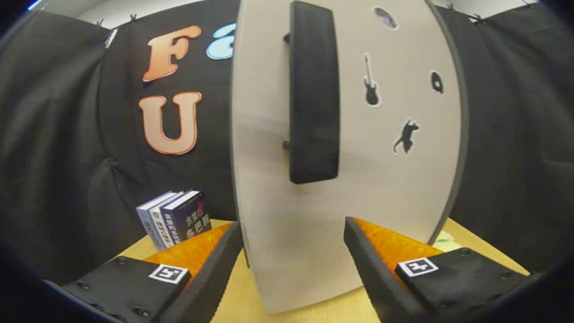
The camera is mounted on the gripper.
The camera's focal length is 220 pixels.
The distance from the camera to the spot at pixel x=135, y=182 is 984 mm.
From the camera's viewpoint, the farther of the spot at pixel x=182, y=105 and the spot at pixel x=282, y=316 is the spot at pixel x=182, y=105.
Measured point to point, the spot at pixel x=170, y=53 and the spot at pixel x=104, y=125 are 542 mm apart.
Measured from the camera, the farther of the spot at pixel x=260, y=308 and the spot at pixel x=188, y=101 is the spot at pixel x=188, y=101.
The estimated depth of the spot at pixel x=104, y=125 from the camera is 862 mm.
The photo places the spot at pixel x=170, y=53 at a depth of 881 mm.
